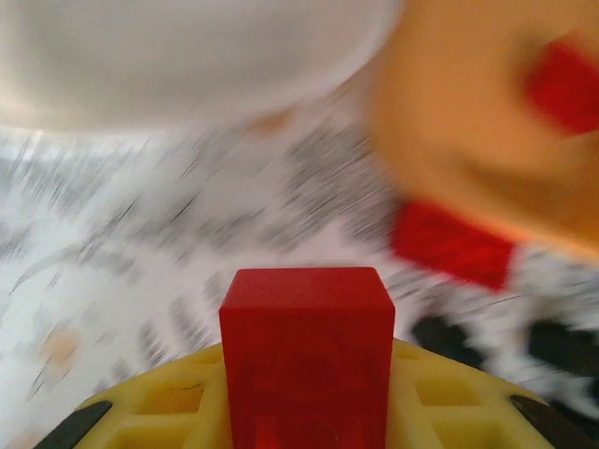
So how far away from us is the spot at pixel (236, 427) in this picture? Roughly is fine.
Roughly 7 cm

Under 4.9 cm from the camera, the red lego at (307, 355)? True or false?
False

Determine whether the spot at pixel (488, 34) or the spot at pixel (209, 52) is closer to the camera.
The spot at pixel (209, 52)

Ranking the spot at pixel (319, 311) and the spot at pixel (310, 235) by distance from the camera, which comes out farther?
The spot at pixel (310, 235)

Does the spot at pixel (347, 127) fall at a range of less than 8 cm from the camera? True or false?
False

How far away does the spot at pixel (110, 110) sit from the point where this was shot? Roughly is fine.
Roughly 16 cm

